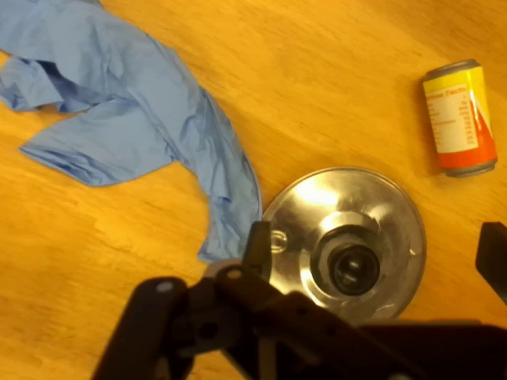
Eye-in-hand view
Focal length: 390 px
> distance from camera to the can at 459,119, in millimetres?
188 mm
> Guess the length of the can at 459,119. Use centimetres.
5.5 cm
